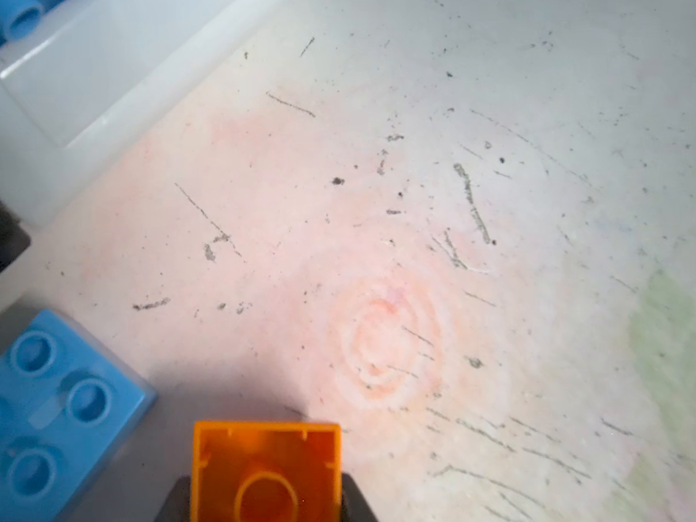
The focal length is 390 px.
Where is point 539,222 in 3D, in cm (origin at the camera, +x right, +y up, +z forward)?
(6.0, 1.2, 14.3)

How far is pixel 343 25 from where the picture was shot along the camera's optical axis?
0.476ft

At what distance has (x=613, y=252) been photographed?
14.8 centimetres

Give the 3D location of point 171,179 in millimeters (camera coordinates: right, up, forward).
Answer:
(-55, 23, 111)

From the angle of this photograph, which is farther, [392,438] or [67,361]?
[392,438]

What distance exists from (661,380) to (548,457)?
45 millimetres

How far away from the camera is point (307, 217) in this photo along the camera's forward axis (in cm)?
12.0

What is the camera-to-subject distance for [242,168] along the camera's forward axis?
11.8 centimetres

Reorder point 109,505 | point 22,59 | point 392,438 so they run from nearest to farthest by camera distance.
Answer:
point 22,59 → point 109,505 → point 392,438

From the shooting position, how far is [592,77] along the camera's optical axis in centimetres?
16.9

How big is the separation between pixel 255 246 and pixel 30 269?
0.06m

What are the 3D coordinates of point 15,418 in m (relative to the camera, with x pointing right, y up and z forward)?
(-0.069, -0.031, 0.068)

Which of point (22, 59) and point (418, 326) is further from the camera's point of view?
point (418, 326)

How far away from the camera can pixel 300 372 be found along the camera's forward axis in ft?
0.35

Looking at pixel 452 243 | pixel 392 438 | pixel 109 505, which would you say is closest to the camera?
pixel 109 505

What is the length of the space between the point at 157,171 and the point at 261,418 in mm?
75

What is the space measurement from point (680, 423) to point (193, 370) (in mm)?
142

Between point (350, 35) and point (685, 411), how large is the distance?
0.15 m

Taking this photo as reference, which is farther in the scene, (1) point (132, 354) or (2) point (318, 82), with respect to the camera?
(2) point (318, 82)

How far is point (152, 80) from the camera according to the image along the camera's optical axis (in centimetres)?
8.1

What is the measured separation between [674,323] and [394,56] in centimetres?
12.1

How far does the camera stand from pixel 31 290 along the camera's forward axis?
9.0 cm

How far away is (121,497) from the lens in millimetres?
85
